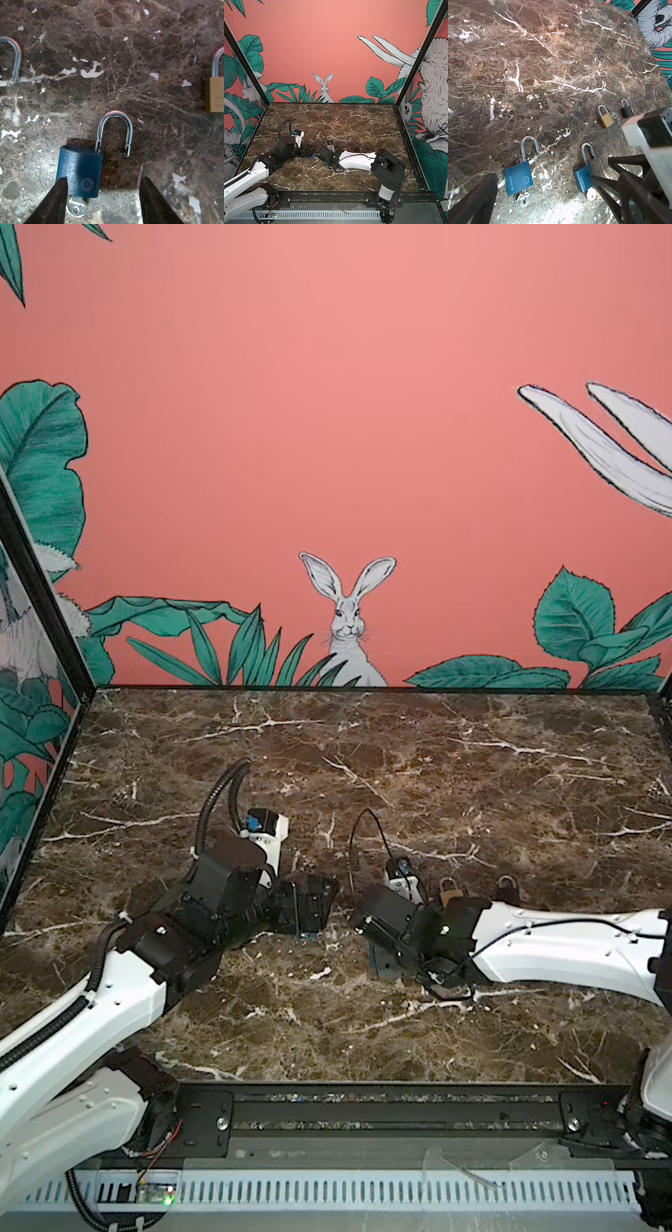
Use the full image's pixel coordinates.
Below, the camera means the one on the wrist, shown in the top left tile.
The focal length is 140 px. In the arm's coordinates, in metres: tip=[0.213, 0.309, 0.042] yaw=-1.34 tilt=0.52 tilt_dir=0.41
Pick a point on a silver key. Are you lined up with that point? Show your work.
Silver key: at (76, 208)
Where the gripper would land: (103, 172)
Error right in the image ≈ -0.024 m
Error up in the image ≈ -0.032 m
Image right, in the arm's axes = (cos(yaw), sin(yaw)) = (cos(-1.34), sin(-1.34)) = (0.229, -0.973)
Image up, in the arm's axes = (-sin(yaw), cos(yaw)) = (0.973, 0.229)
Move = error right * image right + error up * image up = -0.024 * (0.229, -0.973) + (-0.032) * (0.973, 0.229) = (-0.037, 0.016) m
New position = tip + move = (0.213, 0.309) + (-0.037, 0.016) = (0.176, 0.325) m
Length of the move = sqrt((-0.037)^2 + 0.016^2) = 0.040 m
Lined up (within 0.02 m)? 0.040 >= 0.02, so no
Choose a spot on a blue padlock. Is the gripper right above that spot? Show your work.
Blue padlock: at (80, 170)
Where the gripper would land: (103, 172)
Error right in the image ≈ -0.018 m
Error up in the image ≈ 0.002 m
Image right, in the arm's axes = (cos(yaw), sin(yaw)) = (cos(-1.34), sin(-1.34)) = (0.229, -0.973)
Image up, in the arm's axes = (-sin(yaw), cos(yaw)) = (0.973, 0.229)
Move = error right * image right + error up * image up = -0.018 * (0.229, -0.973) + 0.002 * (0.973, 0.229) = (-0.002, 0.018) m
New position = tip + move = (0.213, 0.309) + (-0.002, 0.018) = (0.211, 0.327) m
Length of the move = sqrt((-0.002)^2 + 0.018^2) = 0.018 m
Lined up (within 0.02 m)? 0.018 < 0.02, so yes
